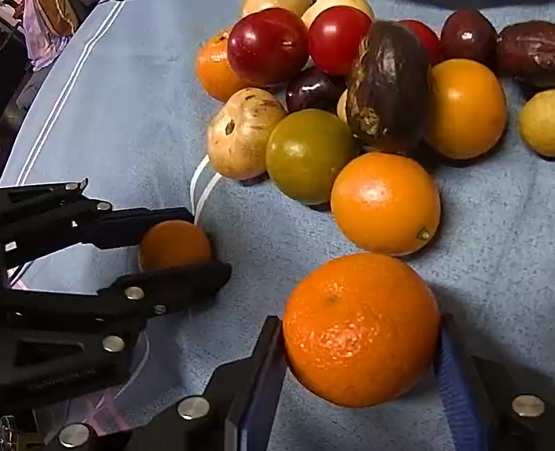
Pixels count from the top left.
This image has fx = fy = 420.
1. Which is further into the scene, pixel x=456, y=222 or pixel x=529, y=327?
pixel x=456, y=222
2. For this image, determine the depth of pixel x=116, y=225. (Unit: millimetres)
~201 millimeters
3. Is pixel x=211, y=341 farther from the camera than pixel x=202, y=39, or is it the other way around?
pixel x=202, y=39
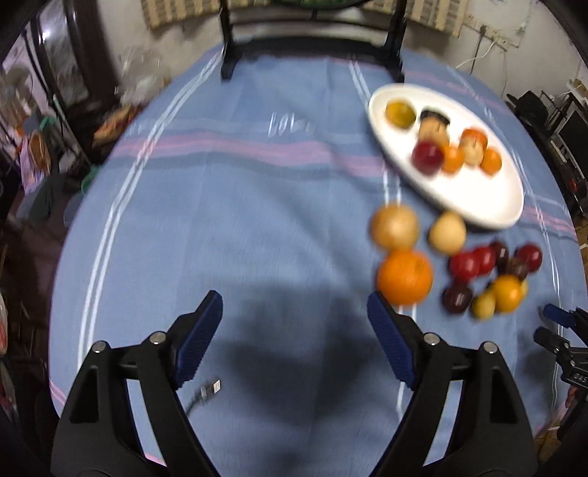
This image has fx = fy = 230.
4. For this image, determine the depth of pixel x=427, y=248. (Unit: millimetres)
~190 millimeters
5. Is pixel x=267, y=369 farther from the camera than pixel x=421, y=201, or is it the other way around?
pixel x=421, y=201
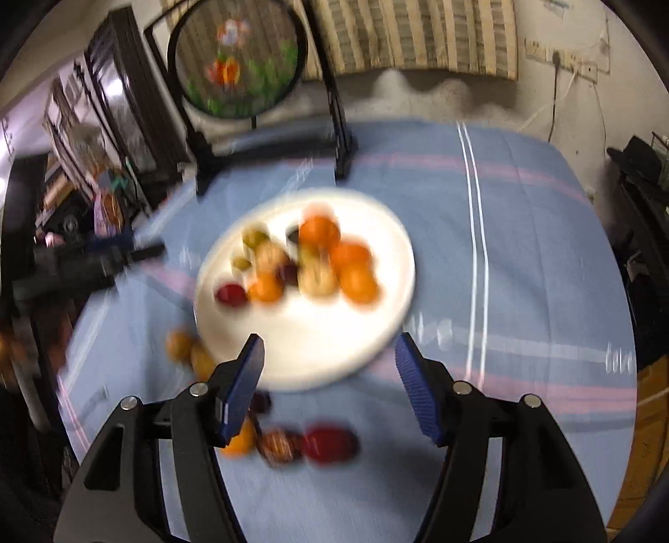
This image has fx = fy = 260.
6. For this image, determine the depth of pixel x=152, y=356. (Unit: millimetres)
~278 millimeters
7. Is pixel x=319, y=443 farther from the camera than pixel x=356, y=227, or is it the other way around?
pixel x=356, y=227
